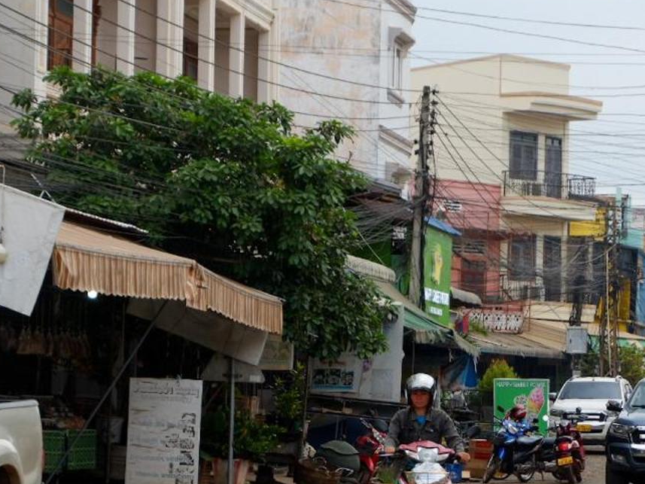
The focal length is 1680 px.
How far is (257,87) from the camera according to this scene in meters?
37.0

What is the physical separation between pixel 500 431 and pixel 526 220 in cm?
3484

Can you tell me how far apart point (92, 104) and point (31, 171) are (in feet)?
4.11

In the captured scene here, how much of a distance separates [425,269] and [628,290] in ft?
120

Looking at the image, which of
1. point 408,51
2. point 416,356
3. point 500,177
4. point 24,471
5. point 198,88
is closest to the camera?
point 24,471

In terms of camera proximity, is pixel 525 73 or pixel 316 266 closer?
pixel 316 266

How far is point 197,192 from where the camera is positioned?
21.7 meters

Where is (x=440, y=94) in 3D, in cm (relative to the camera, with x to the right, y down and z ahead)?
(479, -598, 6833)

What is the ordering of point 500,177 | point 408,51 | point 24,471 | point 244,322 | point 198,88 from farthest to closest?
1. point 500,177
2. point 408,51
3. point 198,88
4. point 244,322
5. point 24,471

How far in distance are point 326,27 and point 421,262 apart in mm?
14711

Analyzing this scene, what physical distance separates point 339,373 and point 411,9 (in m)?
23.7

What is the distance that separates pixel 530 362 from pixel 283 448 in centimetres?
3728

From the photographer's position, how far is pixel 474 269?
6158 cm

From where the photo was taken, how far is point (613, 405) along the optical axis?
1055 inches

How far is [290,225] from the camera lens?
22.2m

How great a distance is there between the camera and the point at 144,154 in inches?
894

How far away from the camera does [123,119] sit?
74.2ft

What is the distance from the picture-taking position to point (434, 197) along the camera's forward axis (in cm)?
3652

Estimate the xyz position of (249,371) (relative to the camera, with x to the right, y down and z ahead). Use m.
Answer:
(-0.94, 1.67, 21.69)

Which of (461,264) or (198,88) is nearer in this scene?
(198,88)

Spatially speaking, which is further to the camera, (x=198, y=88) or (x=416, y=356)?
(x=416, y=356)

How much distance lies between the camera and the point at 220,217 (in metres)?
21.9

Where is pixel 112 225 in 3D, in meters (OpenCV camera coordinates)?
(-2.24, -0.18, 18.06)
